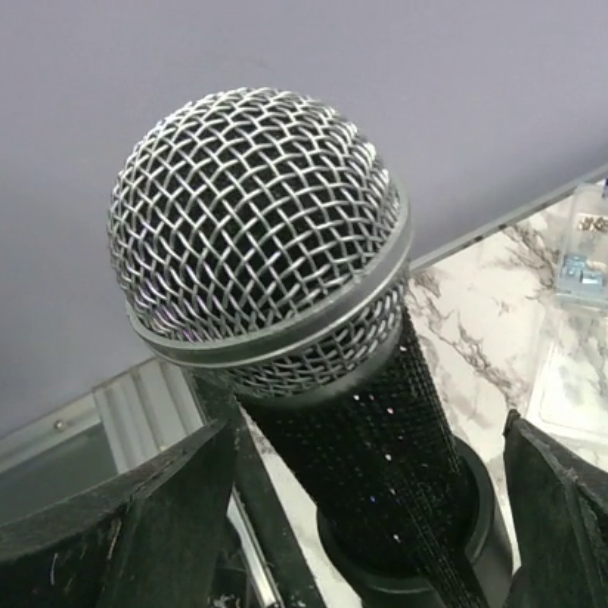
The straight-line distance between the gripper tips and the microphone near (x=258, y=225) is 76 mm.
